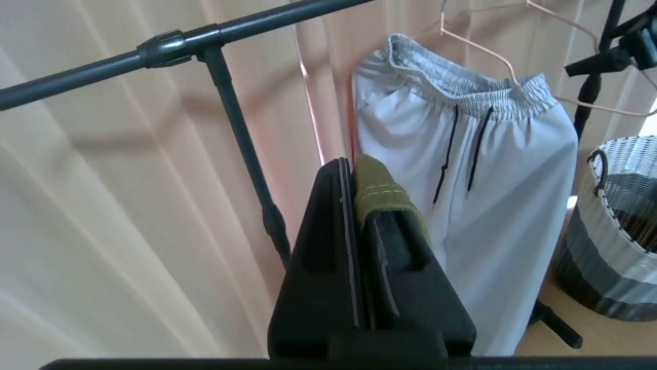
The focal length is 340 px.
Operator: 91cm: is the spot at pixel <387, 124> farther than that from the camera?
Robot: Nope
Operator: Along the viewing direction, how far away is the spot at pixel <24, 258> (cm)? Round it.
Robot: It's 59cm away.
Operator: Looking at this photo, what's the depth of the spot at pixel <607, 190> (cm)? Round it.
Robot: Roughly 117cm from the viewpoint.
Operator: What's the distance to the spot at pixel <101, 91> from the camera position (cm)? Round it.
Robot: Roughly 51cm from the viewpoint.
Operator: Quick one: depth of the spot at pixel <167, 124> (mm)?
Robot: 587mm, roughly.
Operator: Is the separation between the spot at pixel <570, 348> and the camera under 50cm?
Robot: Nope
